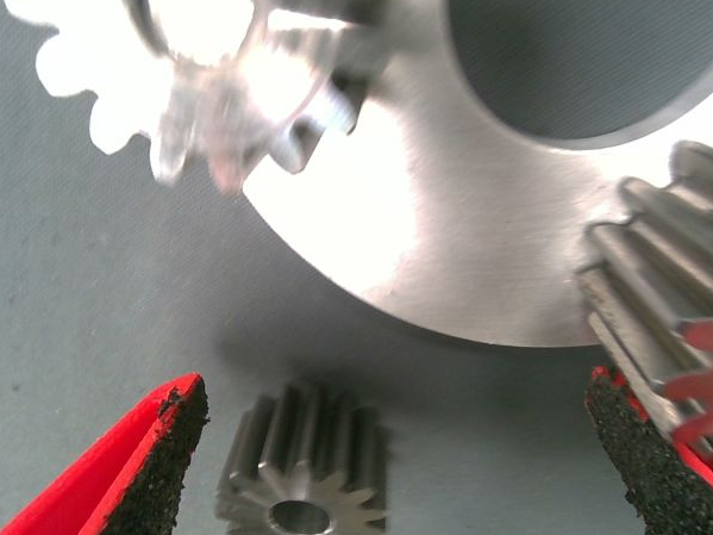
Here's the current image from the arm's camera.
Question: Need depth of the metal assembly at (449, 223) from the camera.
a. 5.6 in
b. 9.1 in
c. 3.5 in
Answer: c.

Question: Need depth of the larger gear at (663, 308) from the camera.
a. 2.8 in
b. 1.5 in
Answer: a.

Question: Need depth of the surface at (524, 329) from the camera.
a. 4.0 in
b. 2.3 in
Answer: a.

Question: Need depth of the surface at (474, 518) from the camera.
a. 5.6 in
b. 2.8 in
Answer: a.

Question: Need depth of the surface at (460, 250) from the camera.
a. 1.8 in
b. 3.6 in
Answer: b.

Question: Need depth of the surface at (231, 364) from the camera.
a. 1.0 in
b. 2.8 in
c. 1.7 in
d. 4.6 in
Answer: d.

